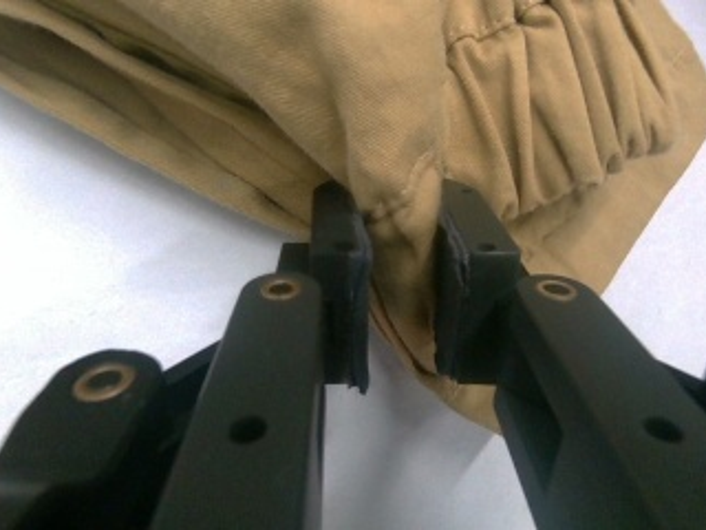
**Depth-wise, the tan cloth near <393, 175> or pixel <356, 431>: which comes first? Tell me briefly.**
The tan cloth near <393, 175>, by the look of it.

**Which is further into the scene, pixel <691, 151> or pixel <495, 257>? Tell me briefly.**
Pixel <691, 151> is deeper.

**distance camera pixel <598, 255>
Report lengths in mm. Tell me briefly.**
Depth: 105 mm.

**Find the depth of pixel <572, 325>. Report lengths in mm. Tell me briefly.**
Pixel <572, 325> sits about 61 mm away.

**distance from camera to pixel <82, 199> (mm)? Tell me briefly.**
About 99 mm from the camera.

